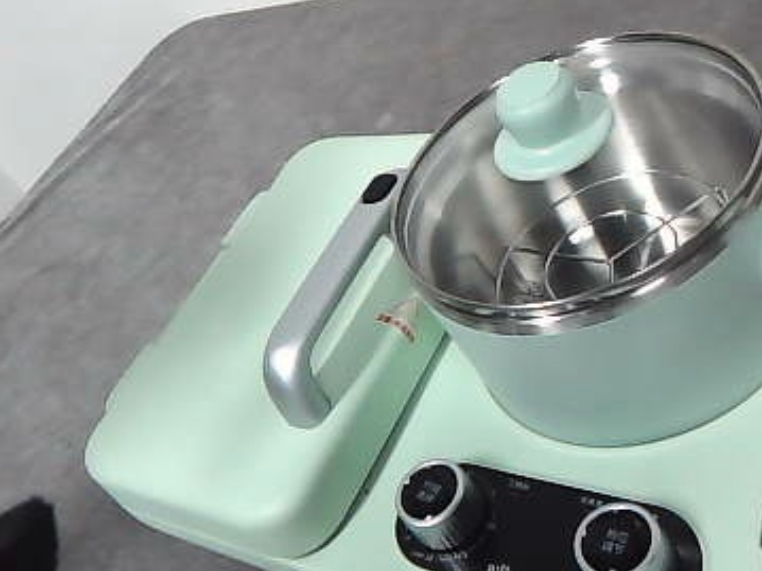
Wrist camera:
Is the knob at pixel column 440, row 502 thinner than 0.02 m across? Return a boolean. false
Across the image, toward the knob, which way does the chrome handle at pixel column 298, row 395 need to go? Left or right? right
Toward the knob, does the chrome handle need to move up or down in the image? down
